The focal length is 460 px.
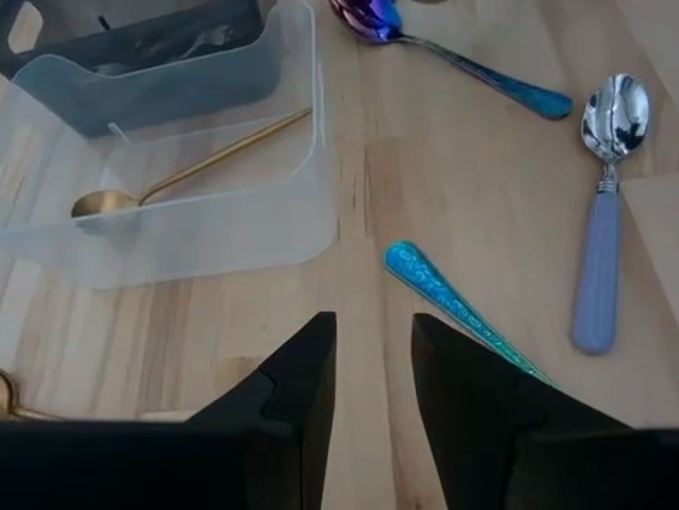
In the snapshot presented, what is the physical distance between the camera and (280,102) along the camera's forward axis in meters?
0.34

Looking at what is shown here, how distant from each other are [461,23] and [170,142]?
0.24m

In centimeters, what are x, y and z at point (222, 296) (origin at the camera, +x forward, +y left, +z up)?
(27.2, 6.9, -2.5)

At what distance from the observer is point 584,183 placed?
0.26 meters

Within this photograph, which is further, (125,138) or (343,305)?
(125,138)

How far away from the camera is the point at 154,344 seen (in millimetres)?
265

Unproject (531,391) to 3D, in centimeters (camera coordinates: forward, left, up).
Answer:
(6.8, -2.8, -2.0)

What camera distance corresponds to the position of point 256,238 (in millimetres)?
253

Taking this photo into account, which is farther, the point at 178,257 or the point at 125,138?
the point at 125,138

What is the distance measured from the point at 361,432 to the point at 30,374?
20.4 cm

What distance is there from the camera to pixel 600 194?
0.25 meters

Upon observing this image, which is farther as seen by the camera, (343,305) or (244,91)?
(244,91)

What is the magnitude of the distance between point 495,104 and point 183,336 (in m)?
0.24

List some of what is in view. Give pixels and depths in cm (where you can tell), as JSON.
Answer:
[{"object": "teal handle", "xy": [459, 301], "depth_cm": 23.8}, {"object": "lavender handle", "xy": [603, 213], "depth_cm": 24.0}, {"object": "clear container", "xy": [307, 213]}]

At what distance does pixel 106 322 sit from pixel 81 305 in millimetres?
26

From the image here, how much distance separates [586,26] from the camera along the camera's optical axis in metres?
0.32

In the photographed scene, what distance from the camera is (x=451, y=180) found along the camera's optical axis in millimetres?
277

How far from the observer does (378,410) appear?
22.2 cm
